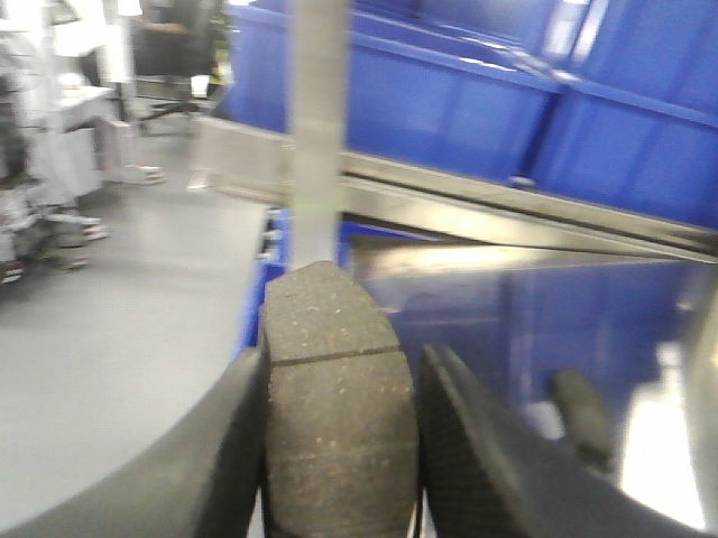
Let me know the depth of pixel (x=193, y=284). No need to be exact. Say it as you would aloud.
Answer: Two hundred fifteen centimetres.
What's the range from the camera to pixel (x=478, y=100)? No need to be exact. Say it as you would aloud.
Answer: Eighty centimetres.
Would pixel (x=150, y=226) be farther from the viewpoint than pixel (x=160, y=498)? (yes/no)
Answer: Yes.
Say whether pixel (x=419, y=76) is located less than 100 centimetres from the camera that shot this. (yes/no)
Answer: Yes.
depth from camera for pixel (x=40, y=345)
No need to be exact. Say it as you would aloud.
Answer: One hundred seventy-six centimetres.
camera to pixel (x=468, y=483) distance pls
No need to be exact. Say it as you would aloud.
Answer: Eight centimetres.
how far apart pixel (x=40, y=345) and pixel (x=160, y=498)
No need to be exact. Say it as you would aloud.
Answer: One hundred ninety-six centimetres.
